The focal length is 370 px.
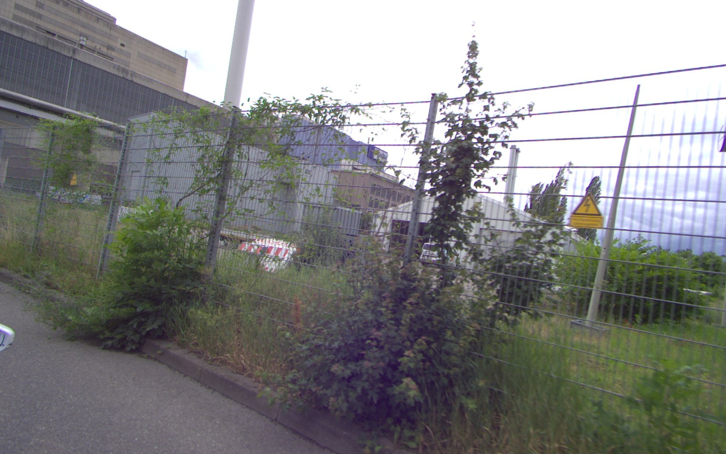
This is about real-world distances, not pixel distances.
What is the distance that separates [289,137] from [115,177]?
3.66 m

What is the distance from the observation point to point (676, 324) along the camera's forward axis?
10270 millimetres

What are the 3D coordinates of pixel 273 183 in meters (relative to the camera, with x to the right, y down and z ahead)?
(-0.99, -0.57, 4.08)

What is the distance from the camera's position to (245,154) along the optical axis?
14.0ft

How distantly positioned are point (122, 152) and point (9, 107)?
90.8 metres

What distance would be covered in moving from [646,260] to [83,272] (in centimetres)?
1368

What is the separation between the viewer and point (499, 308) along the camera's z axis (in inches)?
122

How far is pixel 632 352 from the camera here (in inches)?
240

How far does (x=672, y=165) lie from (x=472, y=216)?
1.32 meters

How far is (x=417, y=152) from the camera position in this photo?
326 centimetres

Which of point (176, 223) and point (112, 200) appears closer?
point (176, 223)

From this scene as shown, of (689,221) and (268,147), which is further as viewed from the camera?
(268,147)

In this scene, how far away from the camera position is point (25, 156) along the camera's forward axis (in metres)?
7.52

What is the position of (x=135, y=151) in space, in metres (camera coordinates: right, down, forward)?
(-3.47, -1.25, 5.65)

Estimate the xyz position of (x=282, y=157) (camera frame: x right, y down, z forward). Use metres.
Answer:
(-0.89, -0.83, 4.06)

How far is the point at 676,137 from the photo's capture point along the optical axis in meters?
2.30

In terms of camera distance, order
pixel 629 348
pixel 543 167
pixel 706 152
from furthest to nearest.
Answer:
pixel 629 348
pixel 543 167
pixel 706 152

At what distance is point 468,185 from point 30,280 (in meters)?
6.93

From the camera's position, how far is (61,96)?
74516mm

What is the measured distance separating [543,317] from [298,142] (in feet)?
9.35

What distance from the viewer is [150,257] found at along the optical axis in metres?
3.87

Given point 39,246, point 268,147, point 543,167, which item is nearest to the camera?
point 543,167
